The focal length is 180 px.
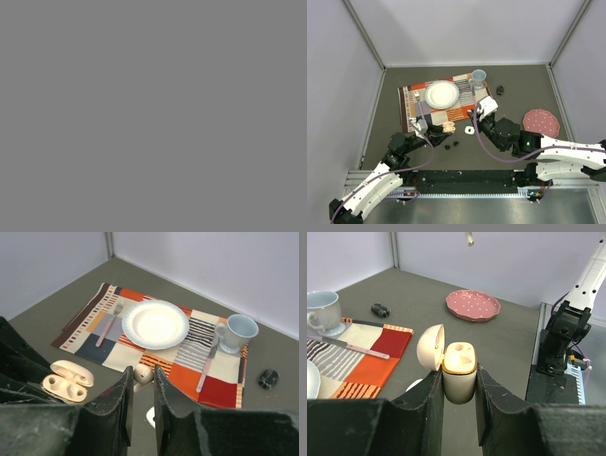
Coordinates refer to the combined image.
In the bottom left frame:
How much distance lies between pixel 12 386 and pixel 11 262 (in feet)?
1.834

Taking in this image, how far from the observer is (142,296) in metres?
0.688

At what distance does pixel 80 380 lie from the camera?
22.2 cm

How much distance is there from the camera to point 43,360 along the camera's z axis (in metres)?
0.222

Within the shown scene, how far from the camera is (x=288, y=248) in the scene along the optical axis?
49.9 centimetres

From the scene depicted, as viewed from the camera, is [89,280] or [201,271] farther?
[89,280]

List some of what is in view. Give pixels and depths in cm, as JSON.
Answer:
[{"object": "earbud", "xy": [142, 374], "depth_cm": 14.1}]

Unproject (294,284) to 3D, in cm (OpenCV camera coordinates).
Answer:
(43.7, -18.3, 54.3)

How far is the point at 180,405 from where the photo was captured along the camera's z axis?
7.5cm

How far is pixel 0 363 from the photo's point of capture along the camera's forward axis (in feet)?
0.694

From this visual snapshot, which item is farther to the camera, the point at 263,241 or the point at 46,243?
the point at 46,243

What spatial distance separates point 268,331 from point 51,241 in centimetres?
81.8

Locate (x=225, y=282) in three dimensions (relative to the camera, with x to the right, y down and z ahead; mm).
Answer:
(278, -229, 662)

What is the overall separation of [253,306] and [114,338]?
50.7 centimetres

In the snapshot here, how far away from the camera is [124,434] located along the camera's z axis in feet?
0.219

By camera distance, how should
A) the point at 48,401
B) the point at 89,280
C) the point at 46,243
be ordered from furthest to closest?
the point at 89,280 > the point at 46,243 > the point at 48,401

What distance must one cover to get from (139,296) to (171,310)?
0.488ft

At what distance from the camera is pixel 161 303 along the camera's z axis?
0.622 metres
